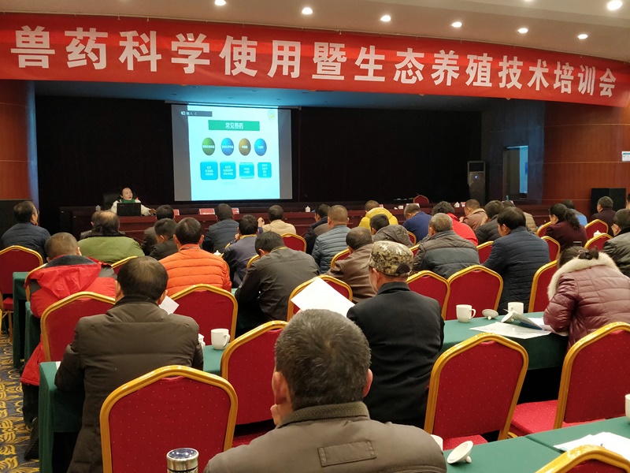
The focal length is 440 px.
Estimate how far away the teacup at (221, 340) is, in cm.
202.9
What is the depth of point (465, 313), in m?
2.312
